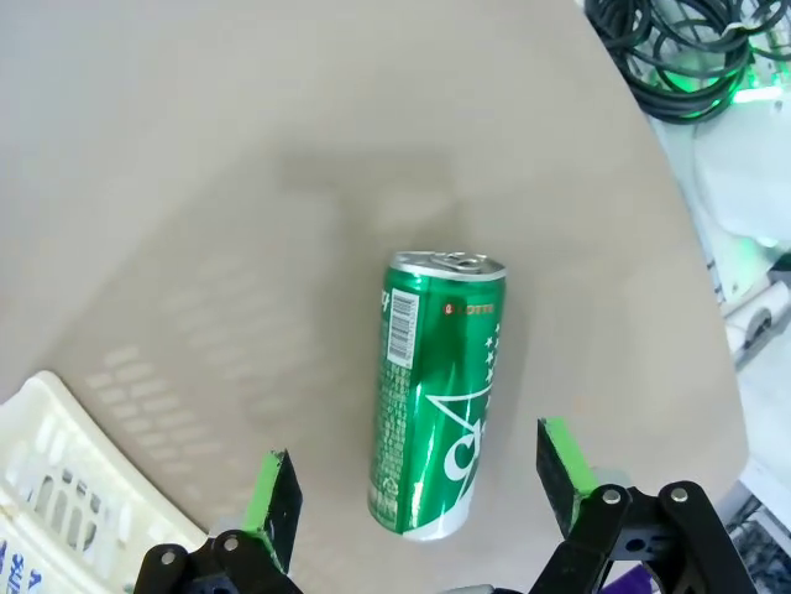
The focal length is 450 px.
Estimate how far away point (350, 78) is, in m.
0.186
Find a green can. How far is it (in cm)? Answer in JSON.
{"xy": [443, 300], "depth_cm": 16.7}
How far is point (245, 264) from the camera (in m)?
0.206
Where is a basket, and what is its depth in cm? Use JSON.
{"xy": [83, 516], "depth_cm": 17.0}
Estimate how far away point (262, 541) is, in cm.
9.3
